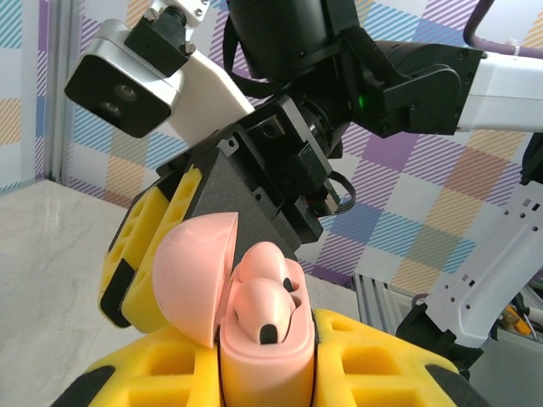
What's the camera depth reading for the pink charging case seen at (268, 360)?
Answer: 2.3 inches.
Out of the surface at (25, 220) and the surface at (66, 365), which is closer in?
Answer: The surface at (66, 365).
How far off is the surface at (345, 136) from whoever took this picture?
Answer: 26.0 inches.
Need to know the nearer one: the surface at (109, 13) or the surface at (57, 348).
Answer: The surface at (57, 348).
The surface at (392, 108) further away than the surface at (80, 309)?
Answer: No.
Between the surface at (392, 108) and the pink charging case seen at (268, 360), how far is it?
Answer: 7.2 inches.
